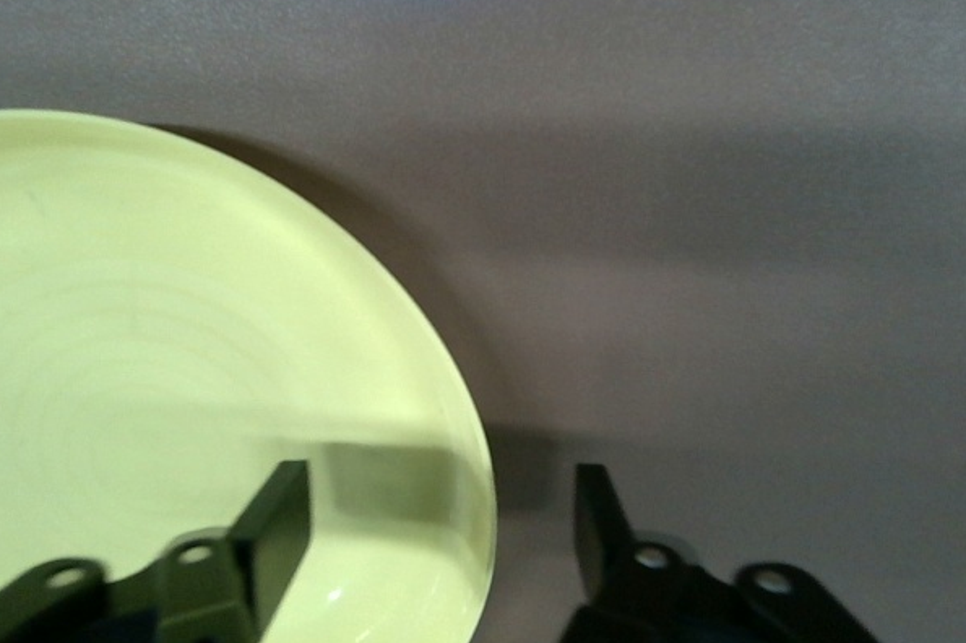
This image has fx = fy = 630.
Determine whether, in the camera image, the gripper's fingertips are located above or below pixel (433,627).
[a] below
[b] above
b
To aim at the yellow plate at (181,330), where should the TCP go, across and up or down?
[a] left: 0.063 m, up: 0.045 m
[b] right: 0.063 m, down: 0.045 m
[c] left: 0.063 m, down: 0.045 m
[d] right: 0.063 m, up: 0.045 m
a
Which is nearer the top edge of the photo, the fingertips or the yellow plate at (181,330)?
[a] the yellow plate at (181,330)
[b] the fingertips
a
